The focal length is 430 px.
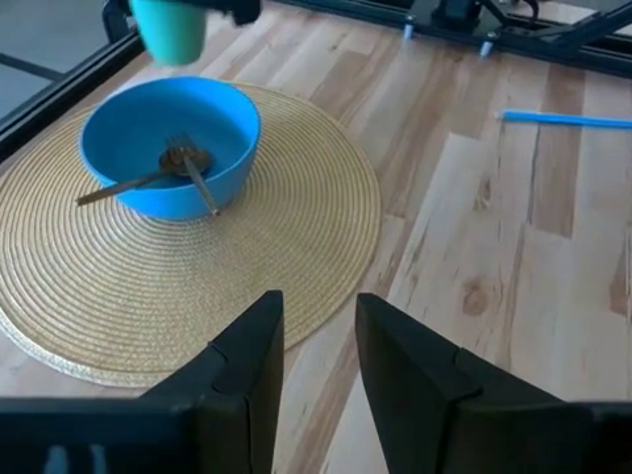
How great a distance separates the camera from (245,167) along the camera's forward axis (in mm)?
360

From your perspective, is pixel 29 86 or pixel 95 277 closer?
pixel 95 277

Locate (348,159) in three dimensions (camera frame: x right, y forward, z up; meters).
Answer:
(0.034, 0.461, 0.082)

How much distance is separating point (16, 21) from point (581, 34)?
288.3cm

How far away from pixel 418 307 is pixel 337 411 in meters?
0.11

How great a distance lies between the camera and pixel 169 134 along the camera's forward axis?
0.43 m

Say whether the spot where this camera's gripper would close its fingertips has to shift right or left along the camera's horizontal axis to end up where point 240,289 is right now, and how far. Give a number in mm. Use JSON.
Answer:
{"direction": "left", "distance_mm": 67}

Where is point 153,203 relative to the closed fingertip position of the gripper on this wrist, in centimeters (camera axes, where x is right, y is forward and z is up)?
(-13.3, 22.3, 4.7)

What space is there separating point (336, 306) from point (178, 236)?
0.16 m

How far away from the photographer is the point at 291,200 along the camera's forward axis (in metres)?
0.42

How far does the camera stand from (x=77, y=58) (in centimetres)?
211.0

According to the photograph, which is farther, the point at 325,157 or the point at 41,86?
the point at 41,86

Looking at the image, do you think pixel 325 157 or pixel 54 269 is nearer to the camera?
pixel 54 269

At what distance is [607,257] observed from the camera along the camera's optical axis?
406 millimetres

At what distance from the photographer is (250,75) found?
55.6cm

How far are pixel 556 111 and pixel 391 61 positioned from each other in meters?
0.22

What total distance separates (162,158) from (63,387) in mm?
228

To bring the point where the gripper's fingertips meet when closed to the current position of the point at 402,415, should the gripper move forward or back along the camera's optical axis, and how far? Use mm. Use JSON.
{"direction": "back", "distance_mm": 32}

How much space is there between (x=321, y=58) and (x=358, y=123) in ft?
0.49

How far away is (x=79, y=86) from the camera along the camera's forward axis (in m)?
0.51

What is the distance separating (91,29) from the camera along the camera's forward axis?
231.8 cm

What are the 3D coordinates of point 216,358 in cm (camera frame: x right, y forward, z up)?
(-1.6, 6.8, -2.0)

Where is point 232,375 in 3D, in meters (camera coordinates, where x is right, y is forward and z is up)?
(-0.013, 0.063, -0.021)

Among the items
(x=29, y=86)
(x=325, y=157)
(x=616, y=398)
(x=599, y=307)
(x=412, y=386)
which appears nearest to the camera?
(x=412, y=386)

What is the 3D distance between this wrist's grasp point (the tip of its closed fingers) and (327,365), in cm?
22.5

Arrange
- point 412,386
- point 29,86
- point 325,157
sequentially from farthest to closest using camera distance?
point 29,86 → point 325,157 → point 412,386

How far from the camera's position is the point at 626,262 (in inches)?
15.91
